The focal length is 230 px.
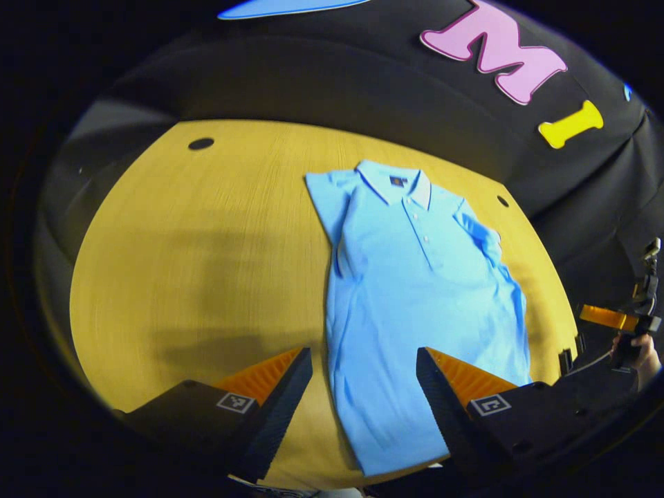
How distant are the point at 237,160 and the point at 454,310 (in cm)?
42.2

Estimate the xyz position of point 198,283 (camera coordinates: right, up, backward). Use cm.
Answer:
(-14.0, -3.8, -19.9)

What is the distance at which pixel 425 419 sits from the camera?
15.6 centimetres

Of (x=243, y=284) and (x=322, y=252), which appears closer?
(x=243, y=284)

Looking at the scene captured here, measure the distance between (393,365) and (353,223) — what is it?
0.188m

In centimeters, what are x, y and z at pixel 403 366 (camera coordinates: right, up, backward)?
(7.0, -14.0, -19.6)

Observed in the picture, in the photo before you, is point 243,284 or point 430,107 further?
point 430,107

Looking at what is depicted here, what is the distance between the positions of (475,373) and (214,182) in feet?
1.236

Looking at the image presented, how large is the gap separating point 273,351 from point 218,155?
356 millimetres

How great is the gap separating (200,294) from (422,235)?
0.313 m

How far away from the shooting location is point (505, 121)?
33.1cm

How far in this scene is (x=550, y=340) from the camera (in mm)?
262

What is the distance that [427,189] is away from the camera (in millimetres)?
413

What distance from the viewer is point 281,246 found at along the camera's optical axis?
253 mm

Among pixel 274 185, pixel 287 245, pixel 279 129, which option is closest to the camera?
pixel 287 245

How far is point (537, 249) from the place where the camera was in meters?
0.451

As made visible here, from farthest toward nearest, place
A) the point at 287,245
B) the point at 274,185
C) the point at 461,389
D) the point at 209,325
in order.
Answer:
the point at 274,185, the point at 287,245, the point at 209,325, the point at 461,389

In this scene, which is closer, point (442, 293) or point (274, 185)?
point (442, 293)

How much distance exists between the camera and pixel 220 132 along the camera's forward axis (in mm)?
368

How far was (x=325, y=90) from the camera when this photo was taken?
0.353m

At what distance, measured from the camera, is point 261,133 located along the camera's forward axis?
390 mm

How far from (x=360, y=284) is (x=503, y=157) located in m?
0.647

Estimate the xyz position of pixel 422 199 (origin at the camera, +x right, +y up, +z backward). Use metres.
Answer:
(0.166, 0.108, -0.386)
